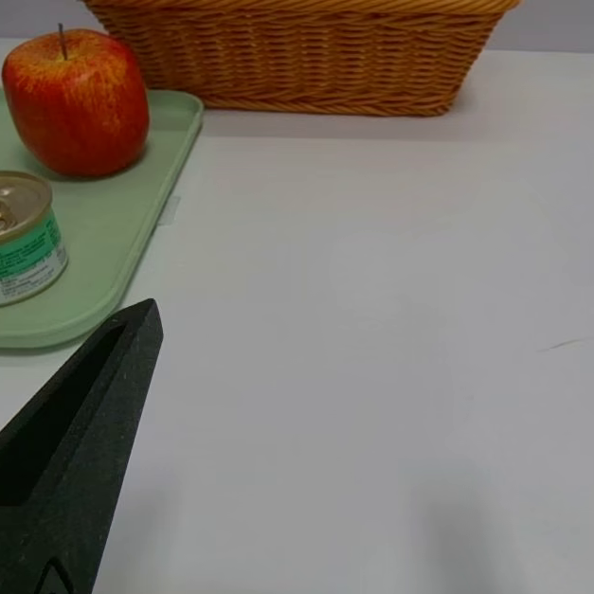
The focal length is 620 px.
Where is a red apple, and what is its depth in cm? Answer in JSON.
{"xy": [74, 81], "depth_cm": 32.4}
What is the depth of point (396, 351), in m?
0.267
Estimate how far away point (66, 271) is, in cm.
30.3
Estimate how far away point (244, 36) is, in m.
0.400
